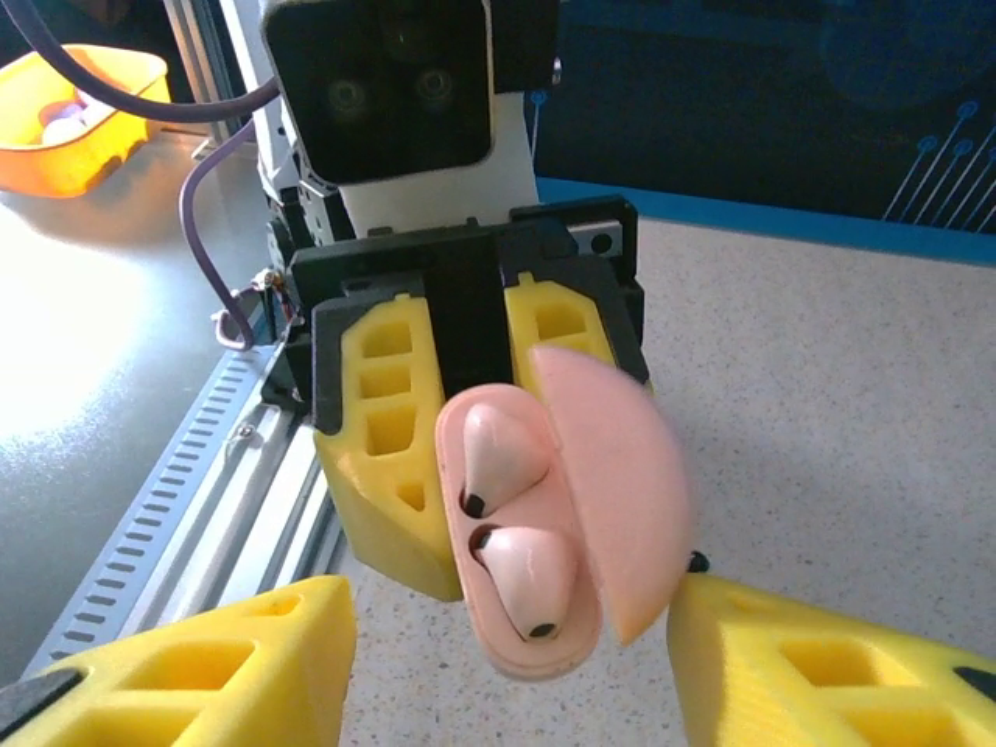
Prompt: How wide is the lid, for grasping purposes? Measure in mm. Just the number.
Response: 16

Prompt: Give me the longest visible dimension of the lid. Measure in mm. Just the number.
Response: 38

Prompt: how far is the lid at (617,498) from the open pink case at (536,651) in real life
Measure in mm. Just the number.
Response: 27

